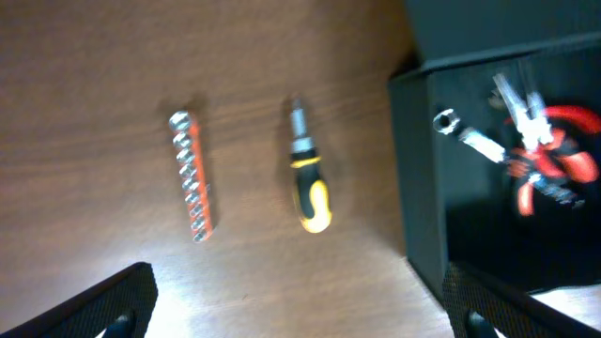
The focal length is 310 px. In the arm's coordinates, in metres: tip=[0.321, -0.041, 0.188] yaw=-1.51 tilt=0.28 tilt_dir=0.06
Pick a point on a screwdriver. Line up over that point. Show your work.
Screwdriver: at (312, 195)
Spot straight below the gripper: (300, 172)
Gap right in the image ≈ 0.010 m
Gap up in the image ≈ -0.020 m
Image right, in the arm's axes = (cos(yaw), sin(yaw)) = (cos(-1.51), sin(-1.51)) = (0.061, -0.998)
Image up, in the arm's axes = (-sin(yaw), cos(yaw)) = (0.998, 0.061)
Move = gap right * image right + gap up * image up = 0.010 * (0.061, -0.998) + (-0.020) * (0.998, 0.061) = (-0.019, -0.011) m
New position = tip + move = (0.321, -0.041) + (-0.019, -0.011) = (0.302, -0.052) m
Length of the move = sqrt((-0.019)^2 + (-0.011)^2) = 0.022 m
Lined up to begin with (within 0.02 m)? 0.022 >= 0.02, so no
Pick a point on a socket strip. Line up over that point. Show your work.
Socket strip: at (184, 126)
Spot straight below the gripper: (300, 172)
Gap right in the image ≈ -0.101 m
Gap up in the image ≈ 0.038 m
Image right, in the arm's axes = (cos(yaw), sin(yaw)) = (cos(-1.51), sin(-1.51)) = (0.061, -0.998)
Image up, in the arm's axes = (-sin(yaw), cos(yaw)) = (0.998, 0.061)
Move = gap right * image right + gap up * image up = -0.101 * (0.061, -0.998) + 0.038 * (0.998, 0.061) = (0.032, 0.103) m
New position = tip + move = (0.321, -0.041) + (0.032, 0.103) = (0.353, 0.062) m
Length of the move = sqrt(0.032^2 + 0.103^2) = 0.108 m
Lined up to begin with (within 0.02 m)? 0.108 >= 0.02, so no
